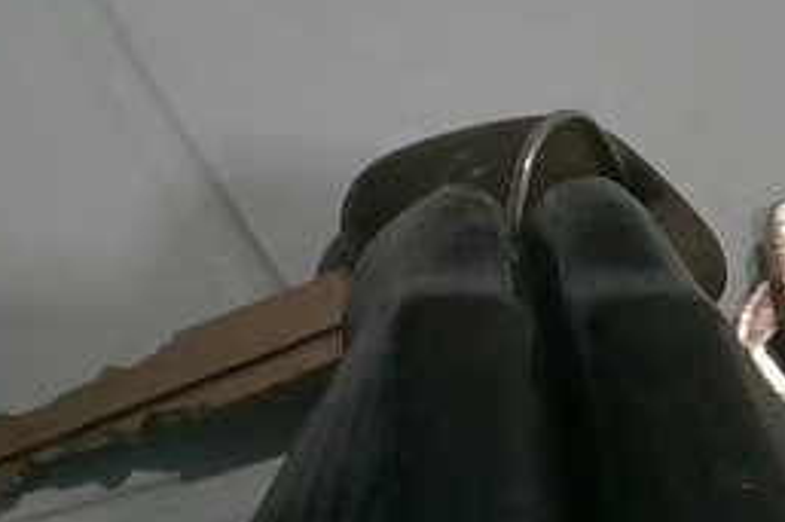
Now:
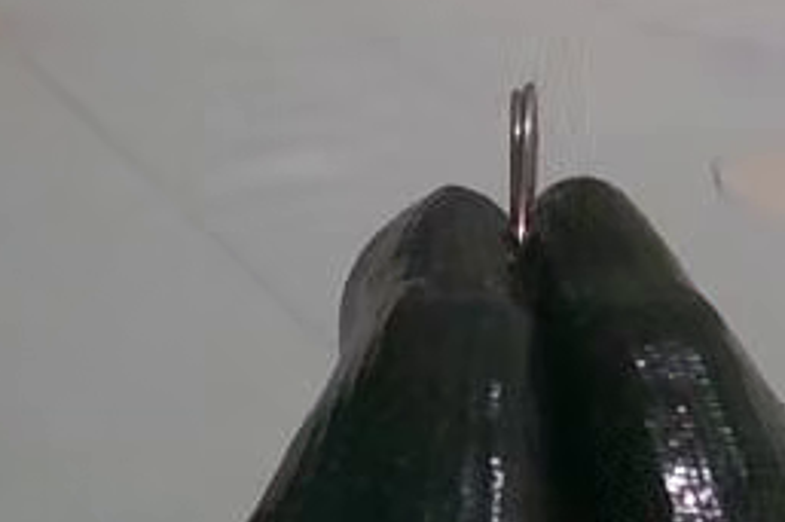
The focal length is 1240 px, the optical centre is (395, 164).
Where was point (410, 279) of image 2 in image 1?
on the gripper
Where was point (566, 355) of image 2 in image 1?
on the gripper
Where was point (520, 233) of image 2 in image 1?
on the gripper
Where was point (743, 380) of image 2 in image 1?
on the gripper
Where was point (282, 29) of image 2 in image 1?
out of view
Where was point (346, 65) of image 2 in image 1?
out of view
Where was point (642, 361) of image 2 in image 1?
on the gripper
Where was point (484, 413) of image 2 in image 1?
on the gripper
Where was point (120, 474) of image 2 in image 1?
out of view
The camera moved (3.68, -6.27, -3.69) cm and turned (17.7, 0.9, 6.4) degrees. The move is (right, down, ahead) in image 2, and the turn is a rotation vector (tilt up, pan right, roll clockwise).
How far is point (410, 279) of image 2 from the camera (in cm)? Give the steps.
Same point in image 1: it moves with the camera, so can't triangulate
Depth by eye ≈ 7.6 cm
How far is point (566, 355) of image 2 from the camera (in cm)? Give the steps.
Same point in image 1: it moves with the camera, so can't triangulate
Depth by eye ≈ 7.3 cm
